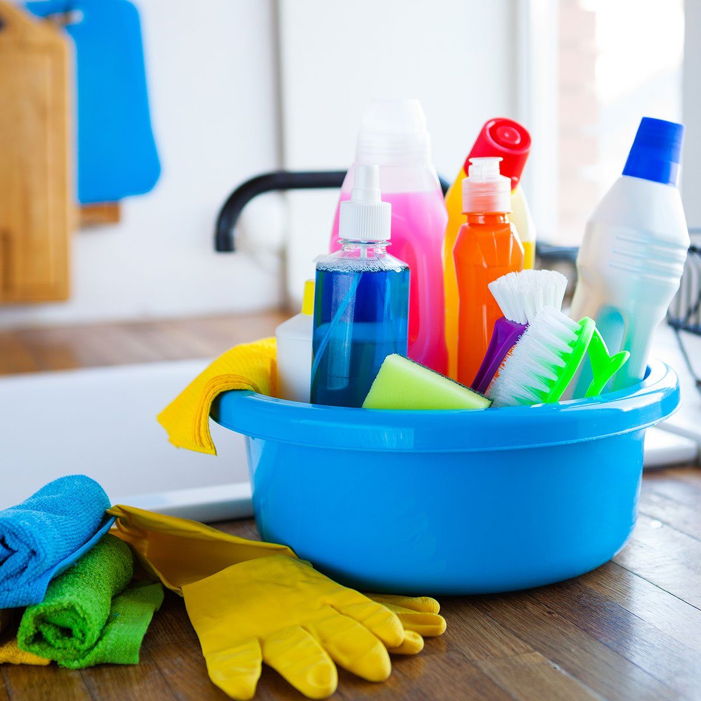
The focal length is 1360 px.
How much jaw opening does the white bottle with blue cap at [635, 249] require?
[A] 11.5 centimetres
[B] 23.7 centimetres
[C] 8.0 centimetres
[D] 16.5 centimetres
[C]
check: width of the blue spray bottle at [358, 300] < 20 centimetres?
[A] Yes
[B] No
[A]
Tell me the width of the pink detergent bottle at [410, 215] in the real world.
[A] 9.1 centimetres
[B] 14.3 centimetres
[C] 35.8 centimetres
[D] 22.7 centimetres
[A]
